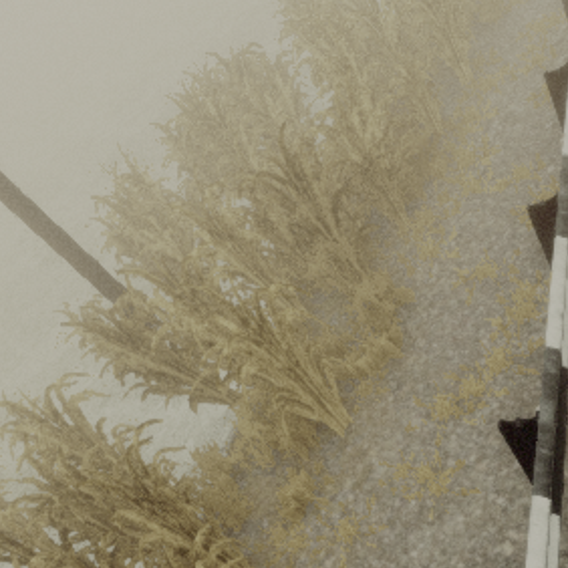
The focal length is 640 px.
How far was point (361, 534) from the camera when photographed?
16.1ft

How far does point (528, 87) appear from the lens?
820 cm

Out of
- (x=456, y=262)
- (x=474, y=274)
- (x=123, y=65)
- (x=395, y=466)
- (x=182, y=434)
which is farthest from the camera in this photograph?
(x=123, y=65)

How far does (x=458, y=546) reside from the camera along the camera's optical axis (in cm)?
442

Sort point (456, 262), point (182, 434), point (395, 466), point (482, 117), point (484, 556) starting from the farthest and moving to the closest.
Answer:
point (482, 117) → point (182, 434) → point (456, 262) → point (395, 466) → point (484, 556)

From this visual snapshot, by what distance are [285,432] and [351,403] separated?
40.0 inches

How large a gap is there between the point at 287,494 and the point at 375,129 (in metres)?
4.21

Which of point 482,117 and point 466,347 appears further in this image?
point 482,117

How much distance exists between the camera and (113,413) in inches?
351

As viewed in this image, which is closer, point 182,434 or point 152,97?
point 182,434

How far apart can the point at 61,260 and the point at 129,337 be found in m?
8.04

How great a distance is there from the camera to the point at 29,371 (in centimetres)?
1140

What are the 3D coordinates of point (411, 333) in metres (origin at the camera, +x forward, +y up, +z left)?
(6.22, -0.50, -1.26)

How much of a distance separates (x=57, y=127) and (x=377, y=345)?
22065 mm

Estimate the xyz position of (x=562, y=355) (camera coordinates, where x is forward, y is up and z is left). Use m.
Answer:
(4.12, -0.48, -1.83)

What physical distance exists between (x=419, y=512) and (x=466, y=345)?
164 cm

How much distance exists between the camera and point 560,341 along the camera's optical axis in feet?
13.1

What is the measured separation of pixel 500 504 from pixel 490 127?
5.09 metres

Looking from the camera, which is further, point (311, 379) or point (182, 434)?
point (182, 434)

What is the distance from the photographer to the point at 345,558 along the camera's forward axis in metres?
4.81

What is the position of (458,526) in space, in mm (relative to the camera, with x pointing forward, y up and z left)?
(4528, -1778, -1277)
